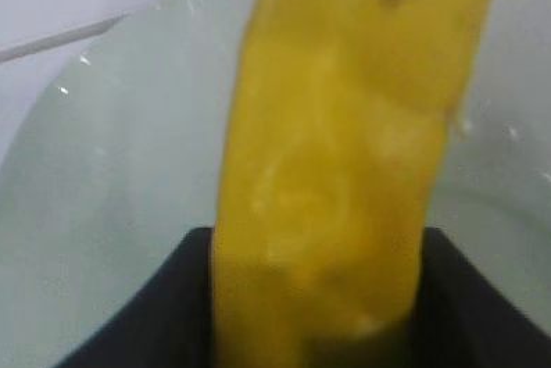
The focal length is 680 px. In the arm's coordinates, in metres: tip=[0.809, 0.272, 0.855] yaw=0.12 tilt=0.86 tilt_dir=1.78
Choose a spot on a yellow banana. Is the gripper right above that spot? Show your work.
Yellow banana: pixel (365, 27)
Spot straight below the gripper: (316, 278)
Gap right in the picture ≈ 0.010 m
Gap up in the picture ≈ 0.025 m
Picture right, in the arm's axes = (cos(yaw), sin(yaw)) = (cos(0.12), sin(0.12)) = (0.993, 0.120)
Picture up, in the arm's axes = (-sin(yaw), cos(yaw)) = (-0.120, 0.993)
Move = gap right * picture right + gap up * picture up = 0.010 * (0.993, 0.120) + 0.025 * (-0.120, 0.993) = (0.007, 0.026) m
New position = tip + move = (0.809, 0.272) + (0.007, 0.026) = (0.816, 0.298) m
Length of the move = sqrt(0.007^2 + 0.026^2) = 0.027 m
Lined up (within 0.02 m)? 0.027 >= 0.02, so no
